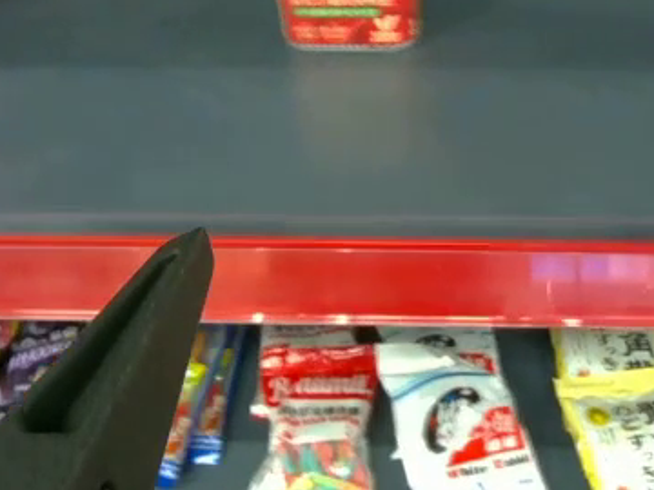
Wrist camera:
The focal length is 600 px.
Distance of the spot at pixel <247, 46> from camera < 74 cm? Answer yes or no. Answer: yes
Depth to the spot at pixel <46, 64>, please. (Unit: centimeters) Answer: Looks like 40.3 cm.
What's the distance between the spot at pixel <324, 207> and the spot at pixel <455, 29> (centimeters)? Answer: It comes to 19.3 cm.
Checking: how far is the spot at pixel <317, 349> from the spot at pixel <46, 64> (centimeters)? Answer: Straight line: 38.7 cm.
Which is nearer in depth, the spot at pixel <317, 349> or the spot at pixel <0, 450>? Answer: That's the spot at pixel <0, 450>.
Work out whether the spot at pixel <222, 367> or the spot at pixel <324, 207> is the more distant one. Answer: My answer is the spot at pixel <222, 367>.
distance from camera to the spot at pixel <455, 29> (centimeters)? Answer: It's 39.2 cm away.
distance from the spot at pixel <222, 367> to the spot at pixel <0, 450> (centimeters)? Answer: Around 62.2 cm.
